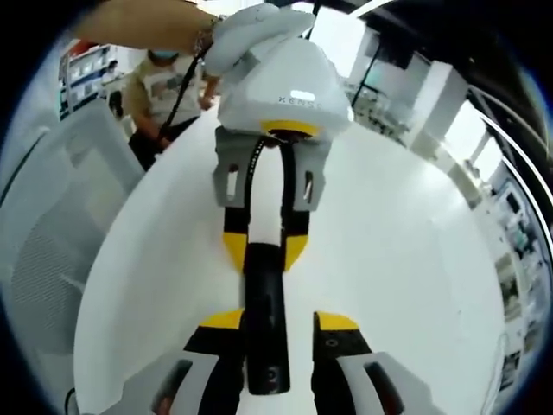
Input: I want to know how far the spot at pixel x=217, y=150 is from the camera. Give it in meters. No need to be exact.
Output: 0.13 meters
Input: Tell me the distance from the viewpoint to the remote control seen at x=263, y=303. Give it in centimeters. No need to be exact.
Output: 15 centimeters
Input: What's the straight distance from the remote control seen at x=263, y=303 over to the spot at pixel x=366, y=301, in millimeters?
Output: 127 millimeters
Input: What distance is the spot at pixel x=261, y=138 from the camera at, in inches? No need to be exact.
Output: 5 inches
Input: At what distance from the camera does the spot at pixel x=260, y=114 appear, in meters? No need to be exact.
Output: 0.07 meters
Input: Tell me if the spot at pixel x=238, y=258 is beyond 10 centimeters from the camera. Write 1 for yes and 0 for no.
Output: 1
